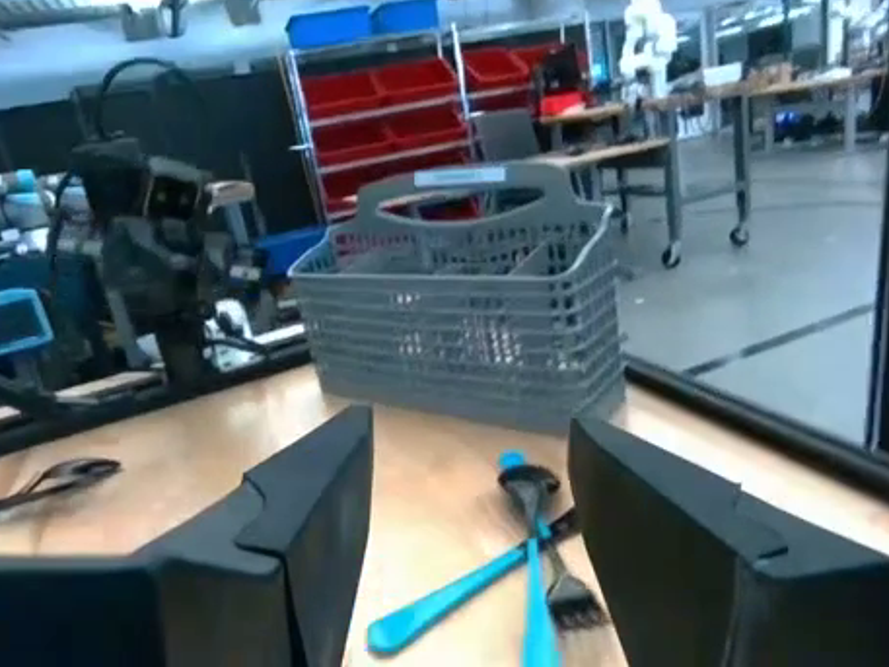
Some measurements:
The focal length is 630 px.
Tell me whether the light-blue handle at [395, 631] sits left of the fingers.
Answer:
Yes
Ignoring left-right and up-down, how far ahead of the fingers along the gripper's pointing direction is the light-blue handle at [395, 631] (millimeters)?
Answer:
154 mm
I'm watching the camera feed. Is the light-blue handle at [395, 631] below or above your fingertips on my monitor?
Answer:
Below
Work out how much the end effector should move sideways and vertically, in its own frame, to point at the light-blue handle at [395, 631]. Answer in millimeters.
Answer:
23 mm left, then 210 mm down
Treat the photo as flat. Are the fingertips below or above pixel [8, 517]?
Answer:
Above
